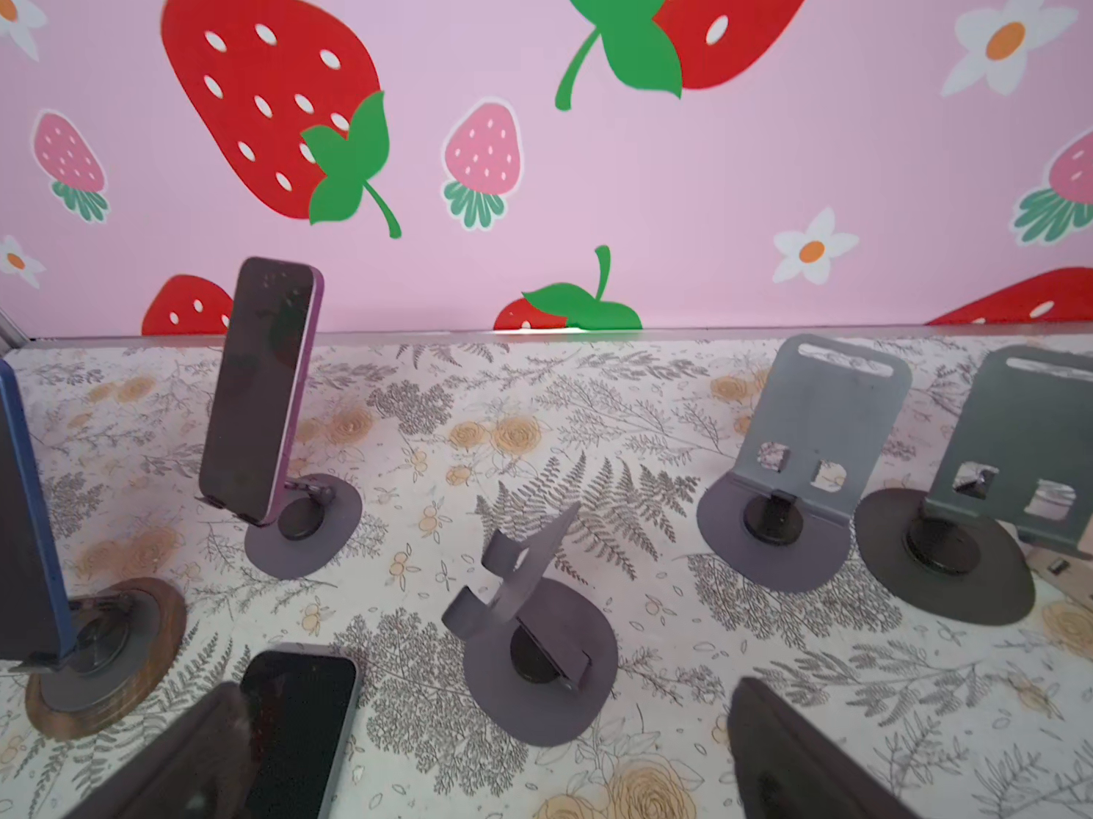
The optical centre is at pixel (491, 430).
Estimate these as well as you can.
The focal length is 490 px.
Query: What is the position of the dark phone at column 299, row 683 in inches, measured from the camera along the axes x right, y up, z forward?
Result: (-4.2, -5.4, 11.0)
